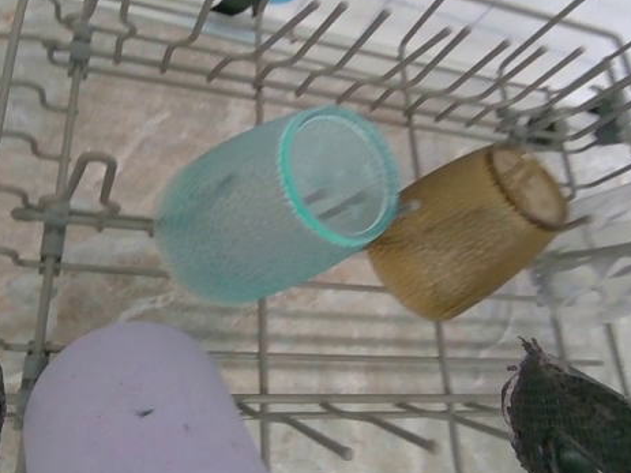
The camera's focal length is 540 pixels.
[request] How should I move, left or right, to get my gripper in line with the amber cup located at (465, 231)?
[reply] I'd say right.
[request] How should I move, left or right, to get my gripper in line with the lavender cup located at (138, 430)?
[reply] I'd say left.
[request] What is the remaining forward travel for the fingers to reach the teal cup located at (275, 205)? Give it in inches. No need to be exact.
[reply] 4 in.
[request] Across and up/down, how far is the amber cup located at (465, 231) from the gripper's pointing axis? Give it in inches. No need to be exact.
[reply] Move 4 in to the right and 2 in down.
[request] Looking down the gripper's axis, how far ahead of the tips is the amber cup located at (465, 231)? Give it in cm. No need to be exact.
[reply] Close to 14 cm.
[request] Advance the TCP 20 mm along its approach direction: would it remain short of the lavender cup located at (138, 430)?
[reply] Yes.
